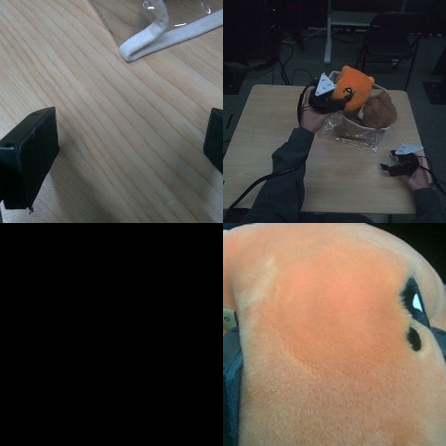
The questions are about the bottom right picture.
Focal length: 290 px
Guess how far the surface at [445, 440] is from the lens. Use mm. 71 mm
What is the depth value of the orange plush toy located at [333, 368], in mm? 74 mm
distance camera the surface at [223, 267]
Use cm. 9.7 cm
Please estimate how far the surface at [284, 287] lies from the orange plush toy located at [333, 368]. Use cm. 2.9 cm
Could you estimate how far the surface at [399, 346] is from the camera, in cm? 7.7 cm
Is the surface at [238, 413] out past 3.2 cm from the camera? yes
